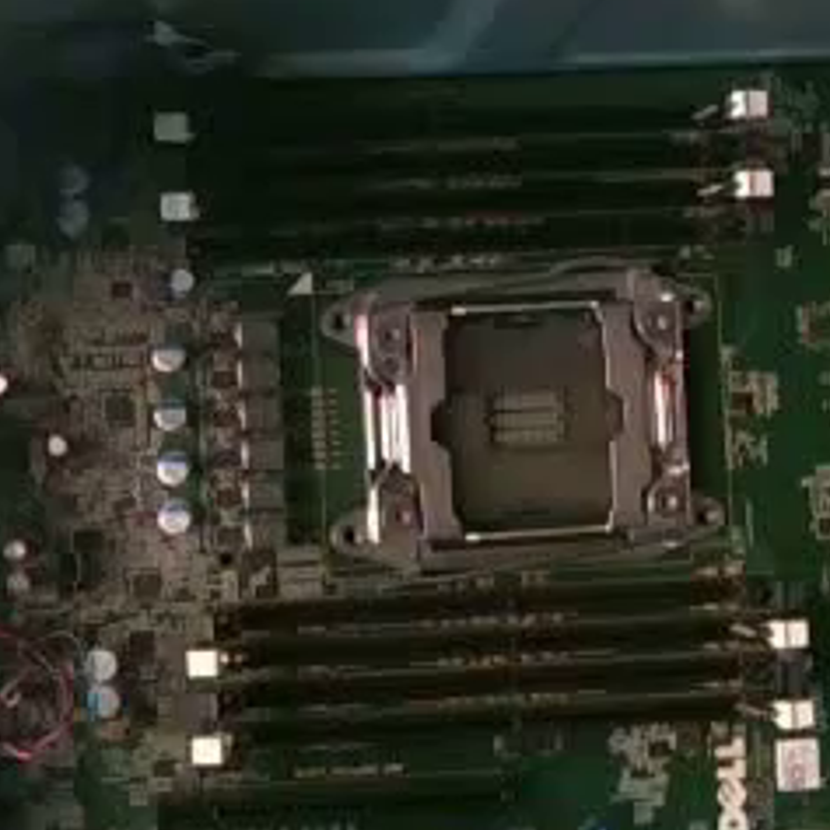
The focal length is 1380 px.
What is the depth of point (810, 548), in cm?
36.4
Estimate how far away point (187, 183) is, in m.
0.36
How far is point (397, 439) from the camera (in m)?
0.35
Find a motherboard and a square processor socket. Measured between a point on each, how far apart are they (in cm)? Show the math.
Motherboard: pixel (450, 436), depth ~ 35.9 cm
Square processor socket: pixel (520, 393), depth ~ 36.0 cm
Difference across the image ~ 2.1 cm
Depth difference = 36.0 - 35.9 = 0.1 cm
Distance = sqrt(difference across the image**2 + depth difference**2) = sqrt(2.1**2 + 0.1**2) = 2.1 cm
